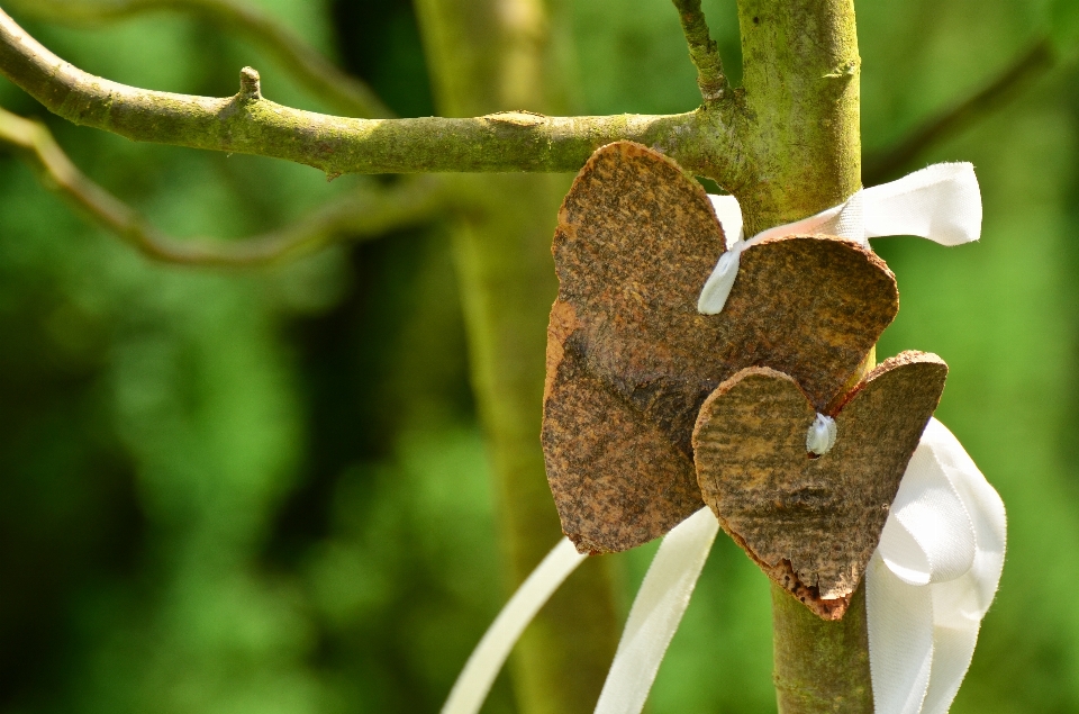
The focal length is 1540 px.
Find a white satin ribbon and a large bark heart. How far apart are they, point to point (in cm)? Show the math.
White satin ribbon: pixel (863, 219), depth ≈ 33.5 cm
Large bark heart: pixel (671, 344), depth ≈ 32.8 cm
Offset across the image ≈ 5.0 cm
Depth offset = 33.5 - 32.8 = 0.7 cm
Straight-line distance = sqrt(offset across the image^2 + depth offset^2) = sqrt(5.0^2 + 0.7^2) = 5.0 cm
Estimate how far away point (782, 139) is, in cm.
33.5
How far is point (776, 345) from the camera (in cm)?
32.7
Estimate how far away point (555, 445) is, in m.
0.332
